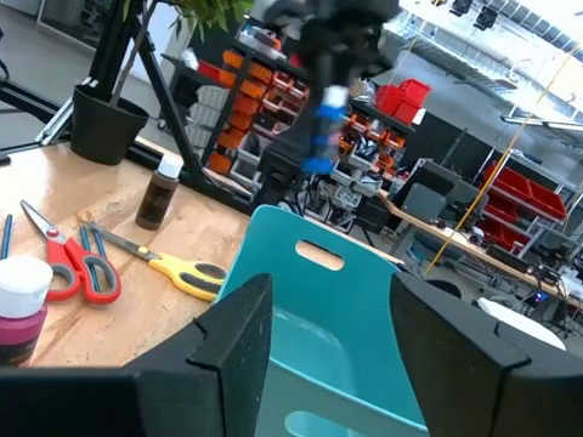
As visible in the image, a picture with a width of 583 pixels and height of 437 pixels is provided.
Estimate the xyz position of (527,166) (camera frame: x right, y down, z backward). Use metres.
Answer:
(2.975, -0.649, -4.899)

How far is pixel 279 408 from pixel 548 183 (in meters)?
5.73

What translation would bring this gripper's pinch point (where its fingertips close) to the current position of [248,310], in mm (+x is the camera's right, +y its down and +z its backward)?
(-19, 0, 30)

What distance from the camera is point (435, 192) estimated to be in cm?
233.0

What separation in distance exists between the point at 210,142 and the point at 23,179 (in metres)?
2.41

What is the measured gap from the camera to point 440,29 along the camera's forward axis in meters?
4.44

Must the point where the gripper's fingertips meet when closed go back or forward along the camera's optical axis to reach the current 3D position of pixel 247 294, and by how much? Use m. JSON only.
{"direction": "back", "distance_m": 0.021}

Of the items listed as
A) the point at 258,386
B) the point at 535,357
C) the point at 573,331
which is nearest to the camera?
the point at 535,357

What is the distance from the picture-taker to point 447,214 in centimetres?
263.1

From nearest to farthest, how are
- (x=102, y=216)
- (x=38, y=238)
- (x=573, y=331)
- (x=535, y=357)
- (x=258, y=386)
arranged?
(x=535, y=357) → (x=258, y=386) → (x=38, y=238) → (x=102, y=216) → (x=573, y=331)

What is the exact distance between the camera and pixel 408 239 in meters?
2.79

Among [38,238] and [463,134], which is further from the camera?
[463,134]

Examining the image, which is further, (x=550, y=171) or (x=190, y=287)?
(x=550, y=171)

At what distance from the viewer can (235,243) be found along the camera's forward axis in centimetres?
62.0

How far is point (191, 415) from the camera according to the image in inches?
1.85

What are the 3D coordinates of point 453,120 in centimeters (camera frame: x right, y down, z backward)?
(201.6, -121.5, -485.7)

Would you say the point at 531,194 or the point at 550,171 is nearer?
the point at 531,194

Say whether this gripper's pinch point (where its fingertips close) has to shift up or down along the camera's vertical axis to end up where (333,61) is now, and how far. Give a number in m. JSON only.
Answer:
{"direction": "up", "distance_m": 0.211}

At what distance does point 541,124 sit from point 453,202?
9.891ft

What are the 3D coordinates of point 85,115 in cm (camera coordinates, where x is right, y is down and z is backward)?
(-32.4, -16.2, -61.5)

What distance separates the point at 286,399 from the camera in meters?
0.20

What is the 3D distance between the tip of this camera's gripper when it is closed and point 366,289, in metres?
0.36

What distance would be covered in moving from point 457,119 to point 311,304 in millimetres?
5001

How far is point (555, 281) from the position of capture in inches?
98.91

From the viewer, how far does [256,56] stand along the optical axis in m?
2.60

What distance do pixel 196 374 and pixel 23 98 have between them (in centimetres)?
84.1

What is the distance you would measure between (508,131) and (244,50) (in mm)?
3634
